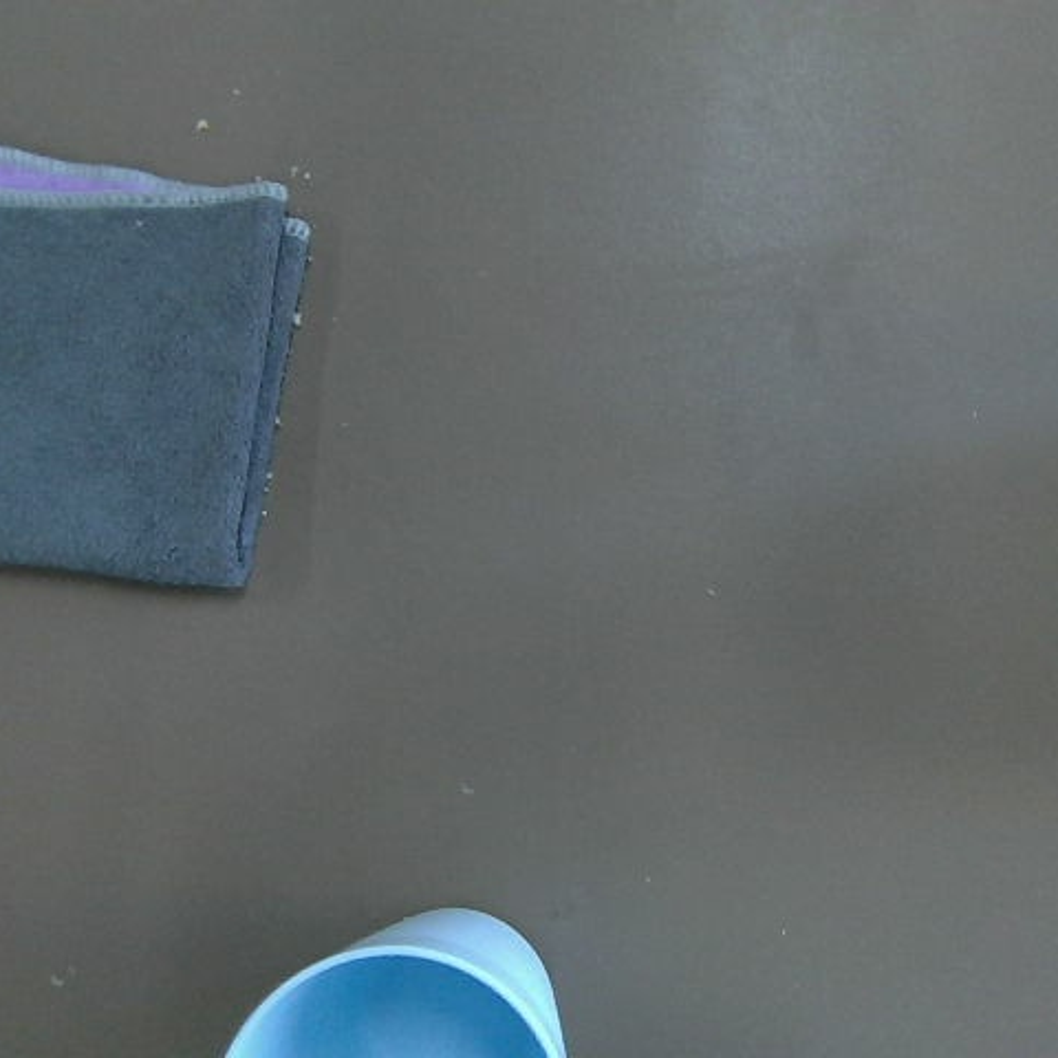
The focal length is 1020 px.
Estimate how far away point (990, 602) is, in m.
0.299
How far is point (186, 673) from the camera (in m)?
0.306
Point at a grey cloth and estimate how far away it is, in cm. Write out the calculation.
Pixel: (87, 342)
Edges: (56, 565), (94, 190)
Size in the image = sqrt((94 - 56)^2 + (565 - 190)^2) = 377 px
True size: about 11.8 cm
Depth = focal length * true size / size in the image = 1020 * 11.8 / 377 = 31.9 cm
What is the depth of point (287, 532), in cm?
31.1
